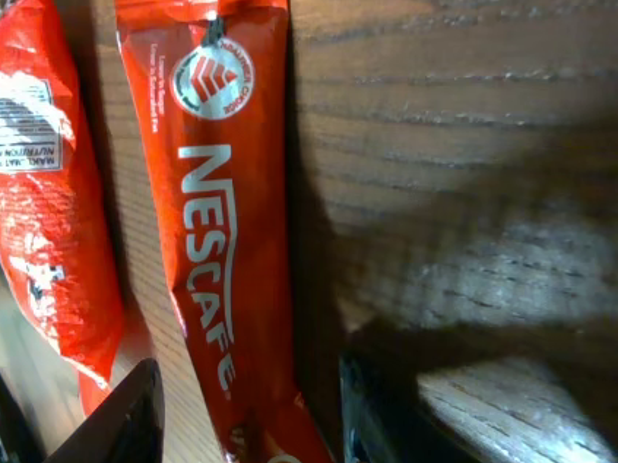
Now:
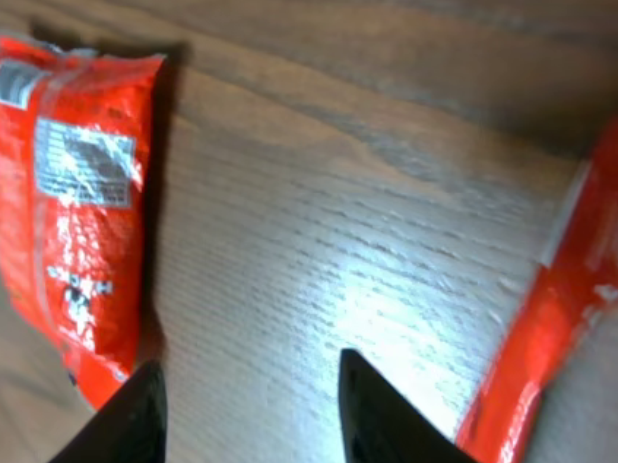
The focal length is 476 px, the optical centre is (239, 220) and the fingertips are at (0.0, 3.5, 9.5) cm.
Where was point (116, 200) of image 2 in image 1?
[44, 163]
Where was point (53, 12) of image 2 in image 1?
out of view
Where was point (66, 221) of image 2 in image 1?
[4, 198]
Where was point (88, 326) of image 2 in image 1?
[49, 322]
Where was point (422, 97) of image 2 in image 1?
out of view
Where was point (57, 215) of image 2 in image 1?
out of view
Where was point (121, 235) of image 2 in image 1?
[60, 206]
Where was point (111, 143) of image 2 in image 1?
[24, 93]
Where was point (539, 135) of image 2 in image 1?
out of view
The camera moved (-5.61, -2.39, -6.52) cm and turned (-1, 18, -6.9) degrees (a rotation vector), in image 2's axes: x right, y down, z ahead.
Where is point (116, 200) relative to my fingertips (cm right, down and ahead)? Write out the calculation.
Match in image 1: (44, 163)
Lens distortion: small
Corrected for the turn = (44, 163) rotated by (1, -18, 6.9) degrees = (-153, 103)
Disparity in x = -153 - 116 = -269 px
Pixels from centre = -153 - 239 = -392 px
Depth = (focal length * move right - pixels from centre * move ahead) / disparity = (476 * (-5.61) - (-392) * (-6.52)) / (-269) = (-2670.36 - 2555.84) / (-269) = -5226.2 / (-269) = 19.4 cm
Right of the camera = (x - centre x) * depth / focal length = (116 - 239) * 19.4 / 476 = -5.0 cm
Down from the camera = (y - centre y) * depth / focal length = (200 - 220) * 19.4 / 476 = -0.8 cm
Offset = (right, down, depth) - fingertips = (-5.0, -0.8, 19.4) - (0.0, 3.5, 9.5) = (-5.0, -4.3, 9.9) cm
Between the fingers? no
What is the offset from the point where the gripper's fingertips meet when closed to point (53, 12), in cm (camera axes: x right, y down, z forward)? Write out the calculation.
Match in image 1: out of view, so can't triangulate
Estimated depth: about 22.9 cm
Right of the camera: about -9.1 cm
Down from the camera: about -10.1 cm
Offset = (right, down, depth) - fingertips = (-9.1, -10.1, 22.9) - (0.0, 3.5, 9.5) = (-9.1, -13.6, 13.4) cm
Between the fingers? no
